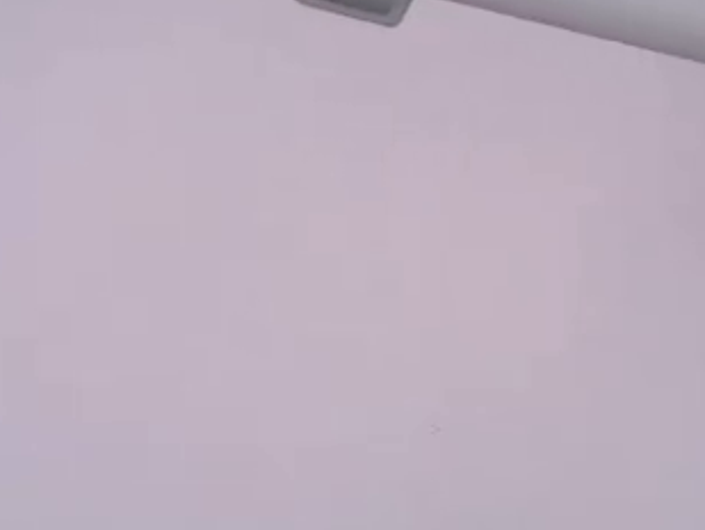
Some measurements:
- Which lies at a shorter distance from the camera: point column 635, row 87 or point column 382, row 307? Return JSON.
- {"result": "point column 382, row 307"}
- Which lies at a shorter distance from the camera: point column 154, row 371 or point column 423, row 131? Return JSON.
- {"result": "point column 154, row 371"}
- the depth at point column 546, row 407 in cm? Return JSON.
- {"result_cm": 36.4}
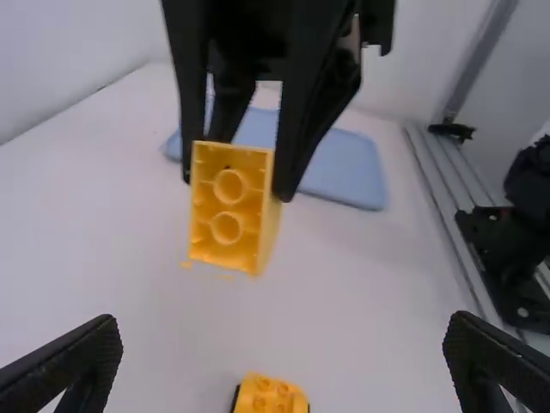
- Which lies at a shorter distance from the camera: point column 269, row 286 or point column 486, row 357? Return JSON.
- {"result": "point column 486, row 357"}
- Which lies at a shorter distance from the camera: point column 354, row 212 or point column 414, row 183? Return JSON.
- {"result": "point column 354, row 212"}
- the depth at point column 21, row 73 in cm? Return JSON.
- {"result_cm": 50.6}
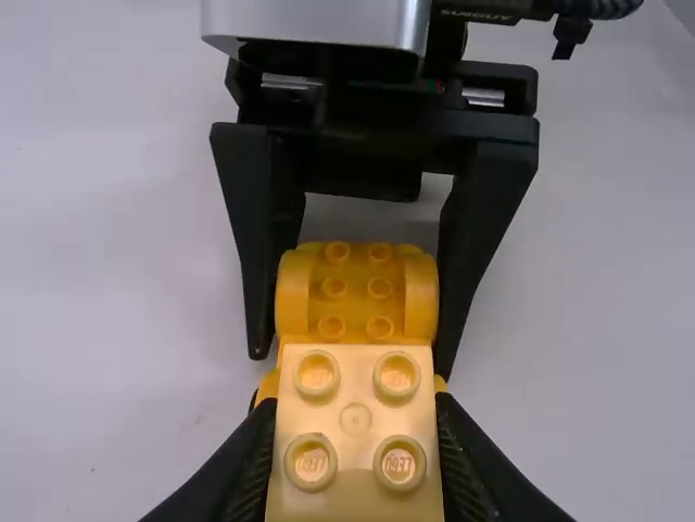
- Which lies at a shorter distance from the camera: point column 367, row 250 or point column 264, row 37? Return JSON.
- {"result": "point column 264, row 37"}
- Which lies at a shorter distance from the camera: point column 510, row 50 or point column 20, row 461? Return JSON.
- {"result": "point column 20, row 461"}
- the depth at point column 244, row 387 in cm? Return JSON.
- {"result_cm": 15.6}
